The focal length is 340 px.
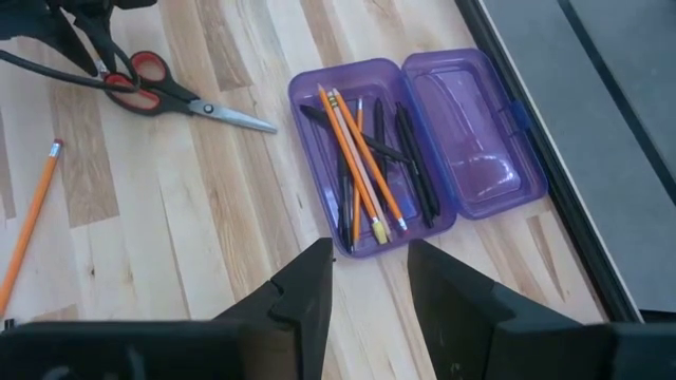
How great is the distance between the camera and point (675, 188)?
1.53 metres

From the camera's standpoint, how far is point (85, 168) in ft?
1.17

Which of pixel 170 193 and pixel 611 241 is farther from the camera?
pixel 611 241

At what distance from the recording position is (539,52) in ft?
5.36

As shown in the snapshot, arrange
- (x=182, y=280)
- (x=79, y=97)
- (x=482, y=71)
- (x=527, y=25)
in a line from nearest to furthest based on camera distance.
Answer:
(x=182, y=280) → (x=79, y=97) → (x=482, y=71) → (x=527, y=25)

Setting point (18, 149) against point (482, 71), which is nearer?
point (18, 149)

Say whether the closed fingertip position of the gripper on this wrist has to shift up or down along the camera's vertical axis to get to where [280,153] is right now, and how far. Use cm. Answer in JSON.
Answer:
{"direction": "up", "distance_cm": 6.4}

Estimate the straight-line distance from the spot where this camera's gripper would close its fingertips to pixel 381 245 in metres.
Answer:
0.27

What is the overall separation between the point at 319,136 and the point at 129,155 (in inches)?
8.20

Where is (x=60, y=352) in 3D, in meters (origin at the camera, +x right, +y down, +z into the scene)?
(-0.029, 0.017, 0.035)

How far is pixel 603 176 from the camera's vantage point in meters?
1.49

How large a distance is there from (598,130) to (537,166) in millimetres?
1489

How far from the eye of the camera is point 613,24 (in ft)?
5.77

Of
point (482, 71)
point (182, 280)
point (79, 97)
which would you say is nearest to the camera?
point (182, 280)

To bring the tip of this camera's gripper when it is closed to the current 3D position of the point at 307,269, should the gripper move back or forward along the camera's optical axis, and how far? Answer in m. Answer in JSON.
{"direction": "back", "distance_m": 0.028}

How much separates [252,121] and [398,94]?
179mm

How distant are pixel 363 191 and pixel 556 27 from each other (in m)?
1.88

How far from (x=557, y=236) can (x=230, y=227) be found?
15.39 inches

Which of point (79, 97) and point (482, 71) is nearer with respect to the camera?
point (79, 97)

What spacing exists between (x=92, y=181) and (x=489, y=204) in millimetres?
440

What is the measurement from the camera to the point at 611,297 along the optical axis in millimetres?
402

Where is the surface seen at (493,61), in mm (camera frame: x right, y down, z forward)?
(215, -180, 467)

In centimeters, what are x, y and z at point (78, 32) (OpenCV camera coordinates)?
(-28.8, -17.9, 37.8)

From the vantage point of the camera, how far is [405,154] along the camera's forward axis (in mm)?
412

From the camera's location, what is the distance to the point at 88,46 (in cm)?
38.1

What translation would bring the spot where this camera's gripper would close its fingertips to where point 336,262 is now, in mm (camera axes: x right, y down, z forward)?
(-11, 57, 263)

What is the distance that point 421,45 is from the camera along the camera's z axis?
468 millimetres
